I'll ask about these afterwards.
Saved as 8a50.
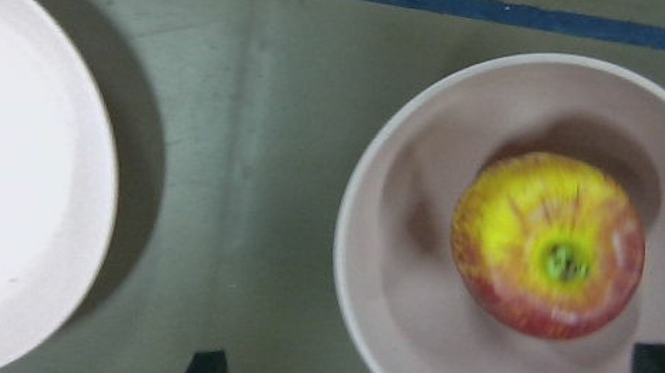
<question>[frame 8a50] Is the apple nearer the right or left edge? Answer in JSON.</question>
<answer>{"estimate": "right"}</answer>
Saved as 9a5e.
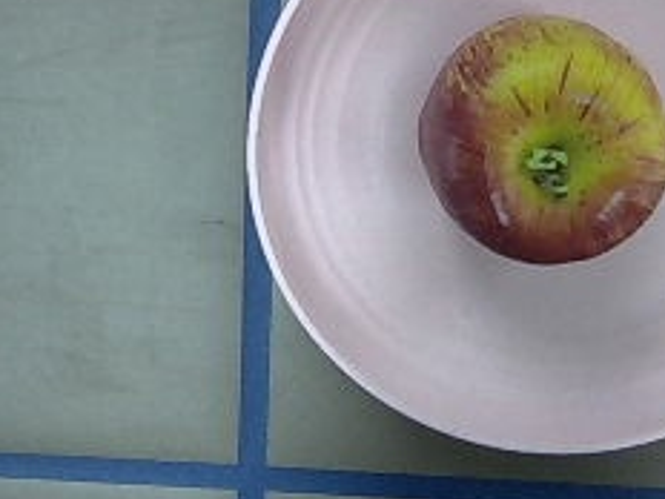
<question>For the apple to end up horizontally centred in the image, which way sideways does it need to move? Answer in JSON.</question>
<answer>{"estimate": "left"}</answer>
